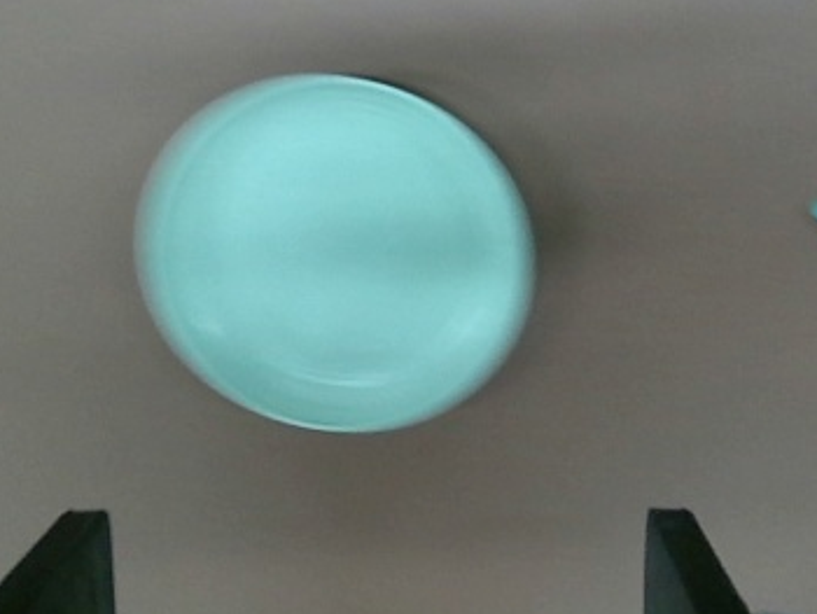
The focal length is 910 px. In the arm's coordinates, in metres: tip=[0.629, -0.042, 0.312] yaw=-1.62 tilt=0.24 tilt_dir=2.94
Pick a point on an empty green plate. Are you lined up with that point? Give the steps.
Empty green plate: pixel (334, 253)
Going straight down, the gripper lands at: (440, 116)
Gap right in the picture ≈ -0.057 m
Gap up in the picture ≈ -0.077 m
Picture right, in the arm's axes = (cos(yaw), sin(yaw)) = (cos(-1.62), sin(-1.62)) = (-0.049, -0.999)
Picture up, in the arm's axes = (-sin(yaw), cos(yaw)) = (0.999, -0.049)
Move = gap right × picture right + gap up × picture up = -0.057 × (-0.049, -0.999) + (-0.077) × (0.999, -0.049) = (-0.074, 0.061) m
Goal = tip + move = (0.629, -0.042) + (-0.074, 0.061) = (0.555, 0.019) m
Length of the move = √((-0.074)² + 0.061²) = 0.096 m
Lined up (within 0.02 m)? 0.096 ≥ 0.02, so no
